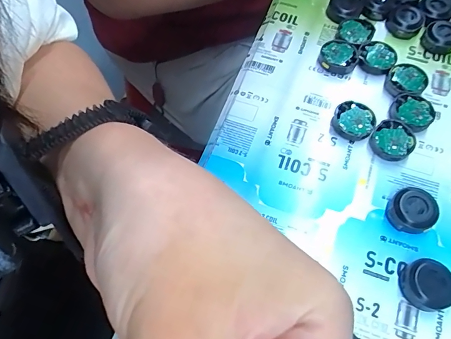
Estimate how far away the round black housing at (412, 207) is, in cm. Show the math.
Edges: (385, 210), (439, 210)
Actual size ≈ 3.6 cm
Size in the image = 439 - 385 = 54 px
Focal length ≈ 370 px
Distance from the camera = focal length * actual size / size in the image = 370 * 3.6 / 54 = 24.7 cm
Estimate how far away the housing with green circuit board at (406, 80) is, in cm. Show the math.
Edges: (384, 81), (428, 81)
Actual size ≈ 3.5 cm
Size in the image = 428 - 384 = 44 px
Distance from the camera = focal length * actual size / size in the image = 370 * 3.5 / 44 = 29.4 cm
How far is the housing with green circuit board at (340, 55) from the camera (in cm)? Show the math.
Edges: (318, 57), (358, 57)
Actual size ≈ 3.4 cm
Size in the image = 358 - 318 = 40 px
Distance from the camera = focal length * actual size / size in the image = 370 * 3.4 / 40 = 31.4 cm
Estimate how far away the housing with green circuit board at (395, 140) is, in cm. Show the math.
Edges: (375, 128), (410, 154)
Actual size ≈ 3.2 cm
Size in the image = sqrt((410 - 375)^2 + (154 - 128)^2) = 44 px
Distance from the camera = focal length * actual size / size in the image = 370 * 3.2 / 44 = 26.9 cm
